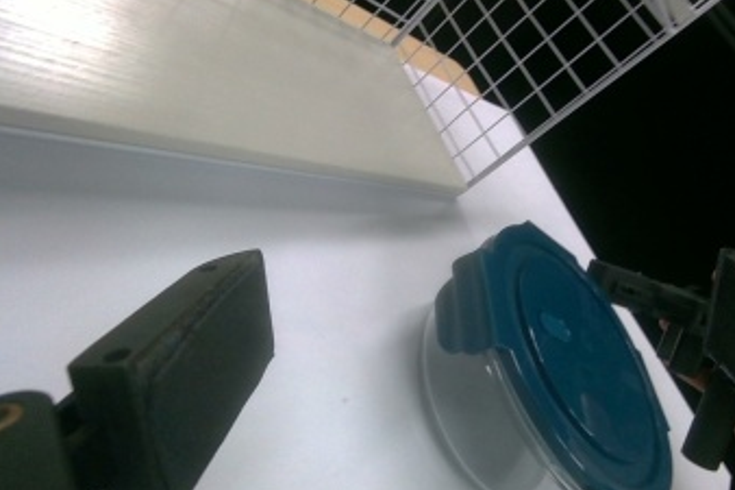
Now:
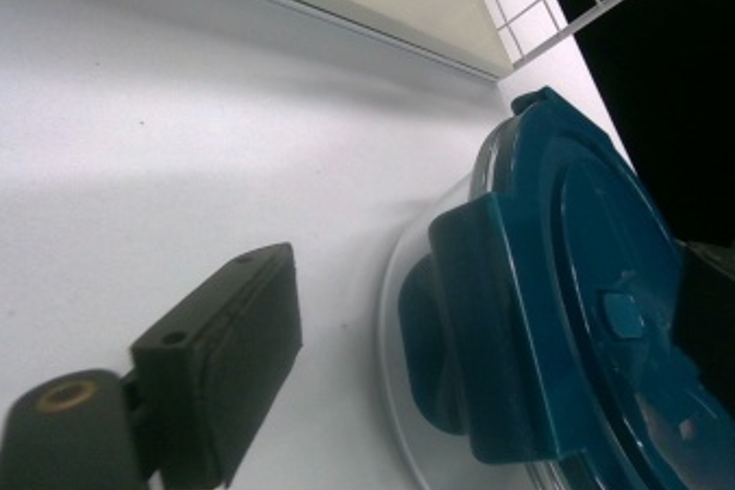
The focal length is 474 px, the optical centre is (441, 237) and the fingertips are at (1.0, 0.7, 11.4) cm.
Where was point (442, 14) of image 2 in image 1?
[400, 155]
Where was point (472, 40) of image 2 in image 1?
[429, 171]
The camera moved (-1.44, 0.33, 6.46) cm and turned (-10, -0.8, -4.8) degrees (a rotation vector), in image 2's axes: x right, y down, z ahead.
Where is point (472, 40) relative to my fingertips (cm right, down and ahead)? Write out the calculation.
In image 1: (429, 171)
Lens distortion: small
With the camera's turn undone = (429, 171) rotated by (10, 0.8, 4.8) degrees = (445, 83)
Disparity in y = 83 − 40 = 43 px
Pixels from centre = 83 − 237 = -154 px
Depth = (focal length × move down − pixels from centre × move ahead) / disparity = (474 × 0.33 − (-154) × 6.46) / 43 = (156.42 − (-994.84)) / 43 = 1151.26 / 43 = 26.8 cm
Right of the camera = (x − centre x) × depth / focal length = (472 − 441) × 26.8 / 474 = 1.8 cm
Down from the camera = (y − centre y) × depth / focal length = (40 − 237) × 26.8 / 474 = -11.1 cm
Offset = (right, down, depth) − fingertips = (1.8, -11.1, 26.8) − (1.0, 0.7, 11.4) = (0.8, -11.8, 15.4) cm
Would closing now pinch that exact spot? no
